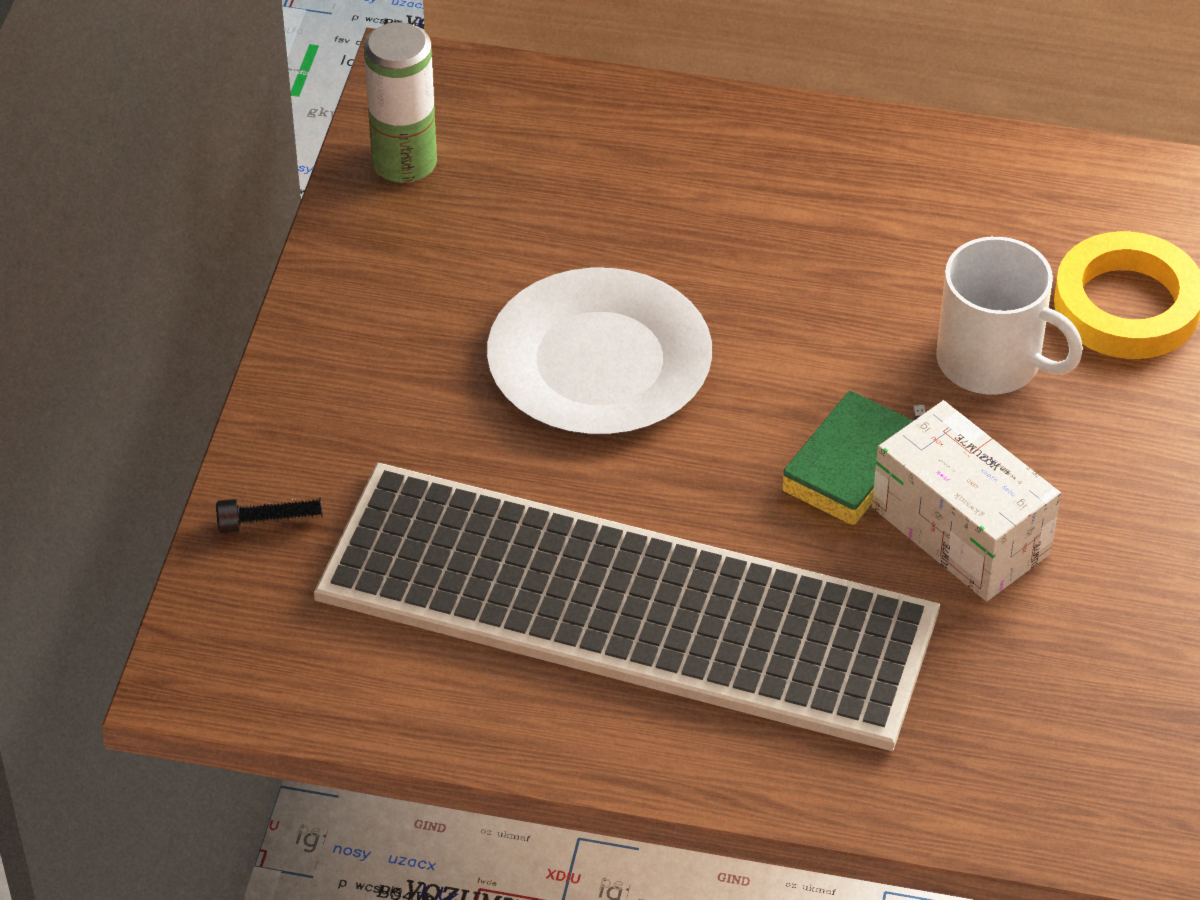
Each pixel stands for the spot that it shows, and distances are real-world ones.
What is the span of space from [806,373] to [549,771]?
42.2 cm

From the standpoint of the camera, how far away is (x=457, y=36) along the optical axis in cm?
308.7

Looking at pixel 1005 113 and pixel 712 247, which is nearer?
pixel 712 247

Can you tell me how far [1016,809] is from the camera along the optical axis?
227.7 centimetres

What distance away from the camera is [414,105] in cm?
261.1

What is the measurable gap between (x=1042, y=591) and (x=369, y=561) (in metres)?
0.49

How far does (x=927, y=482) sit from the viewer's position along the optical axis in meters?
2.38

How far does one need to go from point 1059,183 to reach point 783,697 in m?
0.58

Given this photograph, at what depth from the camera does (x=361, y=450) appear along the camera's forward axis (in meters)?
2.49

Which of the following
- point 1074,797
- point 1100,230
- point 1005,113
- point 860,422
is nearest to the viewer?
point 1074,797

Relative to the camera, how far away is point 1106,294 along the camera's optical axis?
2596 mm

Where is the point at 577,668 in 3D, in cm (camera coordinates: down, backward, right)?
(15.6, -235.3, -1.6)

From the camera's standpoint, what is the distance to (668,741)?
7.593 feet

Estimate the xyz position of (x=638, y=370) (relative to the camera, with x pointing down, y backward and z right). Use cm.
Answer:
(-6.1, -253.8, 3.0)

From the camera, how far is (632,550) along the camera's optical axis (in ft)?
7.89

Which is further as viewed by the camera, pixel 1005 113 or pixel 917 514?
pixel 1005 113

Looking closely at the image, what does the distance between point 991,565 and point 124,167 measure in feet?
2.30

